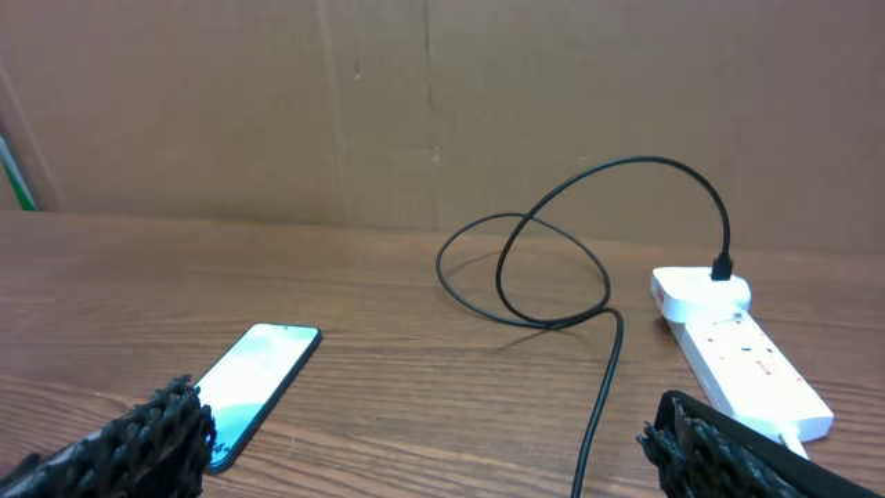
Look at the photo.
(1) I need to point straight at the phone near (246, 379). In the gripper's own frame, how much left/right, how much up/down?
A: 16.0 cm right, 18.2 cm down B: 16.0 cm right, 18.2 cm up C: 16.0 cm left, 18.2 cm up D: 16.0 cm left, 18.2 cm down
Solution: D
